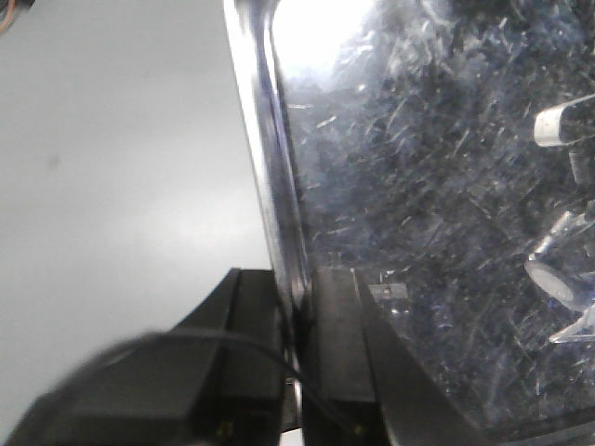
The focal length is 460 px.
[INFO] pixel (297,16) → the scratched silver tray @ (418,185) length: 74mm
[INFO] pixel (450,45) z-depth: 164mm
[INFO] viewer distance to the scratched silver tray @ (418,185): 169mm
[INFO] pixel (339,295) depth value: 105mm
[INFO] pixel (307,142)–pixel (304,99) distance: 15mm
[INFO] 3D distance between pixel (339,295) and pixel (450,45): 107mm
